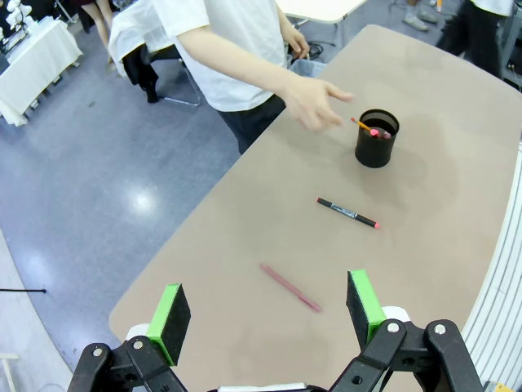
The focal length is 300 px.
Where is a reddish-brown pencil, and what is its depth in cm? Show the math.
Position in the image: (289, 288)
Edge pixels: (260, 263), (320, 311)
Apparent span = √((320 − 260)² + (311 − 263)²) = 77 px
True span ≈ 14.5 cm
Distance from the camera = focal length × true span ÷ apparent span = 300 × 14.5 ÷ 77 = 56.5 cm
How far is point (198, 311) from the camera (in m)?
0.54
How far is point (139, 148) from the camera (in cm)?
207.5
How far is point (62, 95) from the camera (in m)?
2.81
